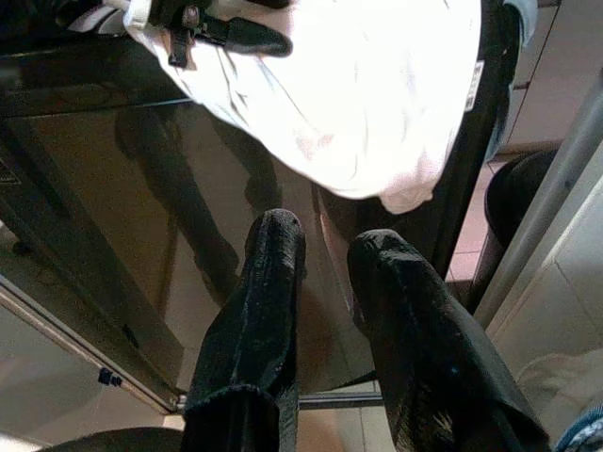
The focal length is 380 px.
(1) Estimate the real-world distance between the surface at (x=119, y=114) and the surface at (x=89, y=355). Report lengths in m. Digits only.
Solution: 0.442
(2) Estimate the real-world distance between the surface at (x=334, y=132) and the surface at (x=475, y=136). Report lengths in m. Digits only.
Solution: 0.141
(3) What's the depth of the garment at (x=358, y=103) in this frame, in m? Digits only.
Solution: 0.299
